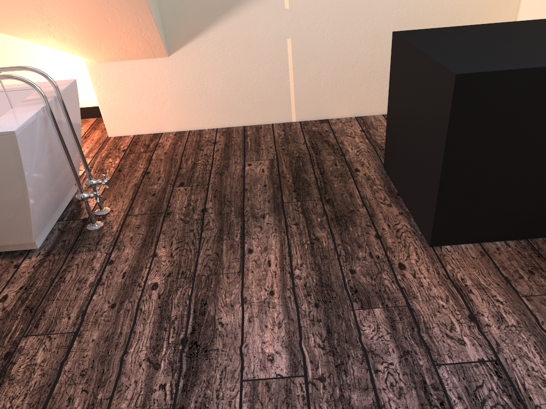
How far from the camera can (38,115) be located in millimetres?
2055

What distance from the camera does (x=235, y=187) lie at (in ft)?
9.05

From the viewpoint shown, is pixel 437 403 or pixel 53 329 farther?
pixel 53 329

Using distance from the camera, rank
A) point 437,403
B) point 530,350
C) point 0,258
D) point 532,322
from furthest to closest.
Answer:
point 0,258 → point 532,322 → point 530,350 → point 437,403

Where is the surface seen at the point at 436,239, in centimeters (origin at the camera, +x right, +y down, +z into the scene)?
(73, 7, 210)

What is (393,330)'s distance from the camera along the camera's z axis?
5.62ft

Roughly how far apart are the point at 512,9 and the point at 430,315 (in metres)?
2.58

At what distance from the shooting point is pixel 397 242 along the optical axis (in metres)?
2.17

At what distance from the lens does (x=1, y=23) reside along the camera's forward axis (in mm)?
2923

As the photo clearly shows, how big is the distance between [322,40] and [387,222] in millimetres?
1638

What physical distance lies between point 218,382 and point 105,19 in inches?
96.1

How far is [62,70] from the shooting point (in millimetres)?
3875

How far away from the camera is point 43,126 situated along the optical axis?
2.12m

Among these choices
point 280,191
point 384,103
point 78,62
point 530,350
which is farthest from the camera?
point 78,62

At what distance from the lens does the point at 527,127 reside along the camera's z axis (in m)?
1.79

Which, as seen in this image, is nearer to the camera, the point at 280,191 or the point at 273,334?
the point at 273,334

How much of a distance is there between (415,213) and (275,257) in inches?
28.5

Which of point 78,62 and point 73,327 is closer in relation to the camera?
point 73,327

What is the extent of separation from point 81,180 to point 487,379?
8.32ft

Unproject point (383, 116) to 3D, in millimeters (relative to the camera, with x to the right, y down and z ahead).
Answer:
(845, -819, 3610)

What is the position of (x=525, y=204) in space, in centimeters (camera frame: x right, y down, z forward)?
(107, -8, 200)

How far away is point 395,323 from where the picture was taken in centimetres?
174

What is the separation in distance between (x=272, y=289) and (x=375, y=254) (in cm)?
50
